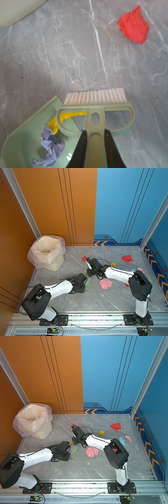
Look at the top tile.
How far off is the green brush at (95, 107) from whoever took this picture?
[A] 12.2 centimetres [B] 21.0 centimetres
A

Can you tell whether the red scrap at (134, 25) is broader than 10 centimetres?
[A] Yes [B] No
B

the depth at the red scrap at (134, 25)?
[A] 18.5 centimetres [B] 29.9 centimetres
A

